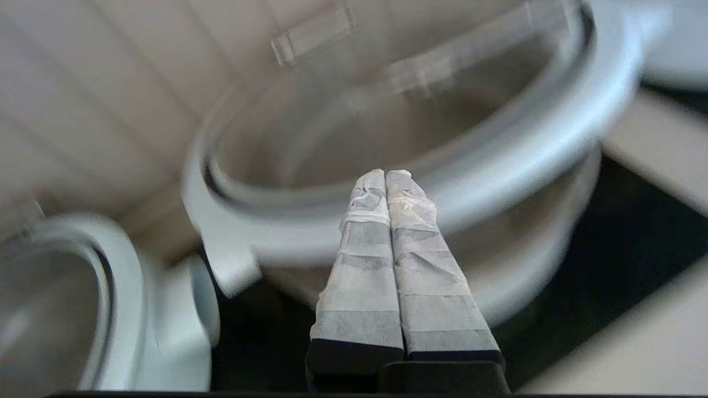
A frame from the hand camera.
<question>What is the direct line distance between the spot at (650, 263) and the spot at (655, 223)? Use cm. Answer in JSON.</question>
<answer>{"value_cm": 4.2}</answer>
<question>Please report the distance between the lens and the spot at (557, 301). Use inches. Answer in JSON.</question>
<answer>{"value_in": 12.6}</answer>
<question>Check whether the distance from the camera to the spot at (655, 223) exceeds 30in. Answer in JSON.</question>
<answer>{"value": false}</answer>
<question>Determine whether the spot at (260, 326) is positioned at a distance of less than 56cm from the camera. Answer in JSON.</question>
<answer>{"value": true}</answer>
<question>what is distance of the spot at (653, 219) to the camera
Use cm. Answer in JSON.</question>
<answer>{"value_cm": 33.4}</answer>
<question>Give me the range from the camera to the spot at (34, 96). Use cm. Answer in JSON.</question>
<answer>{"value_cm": 39.3}</answer>
